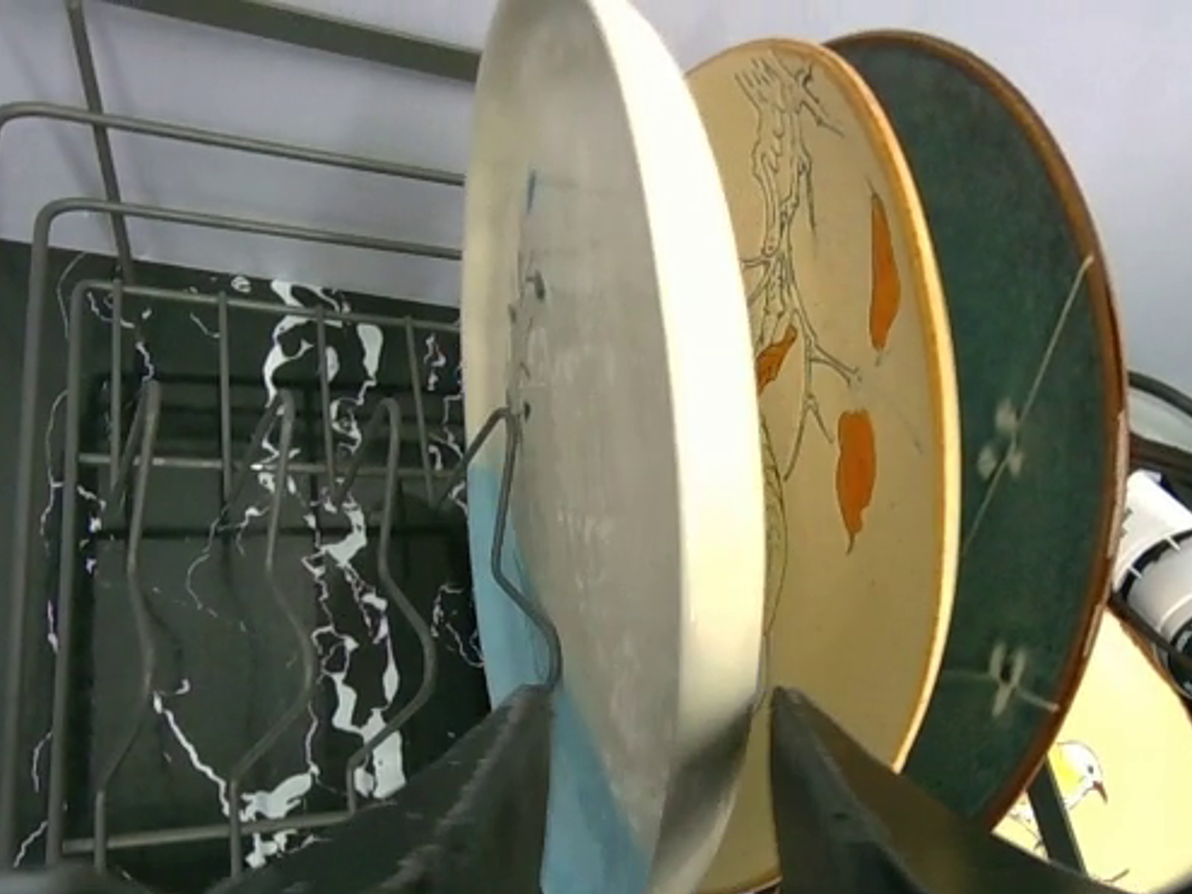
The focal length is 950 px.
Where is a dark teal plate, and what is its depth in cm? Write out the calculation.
Position in the image: (1022, 259)
Edges: (962, 50), (1035, 772)
Size in the image = sqrt((1035 - 962)^2 + (772 - 50)^2) = 726 px
Actual size: about 13.9 cm
Depth = focal length * actual size / size in the image = 950 * 13.9 / 726 = 18.2 cm
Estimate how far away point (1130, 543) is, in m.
0.415
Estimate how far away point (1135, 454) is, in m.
0.413
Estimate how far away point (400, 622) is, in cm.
31.0
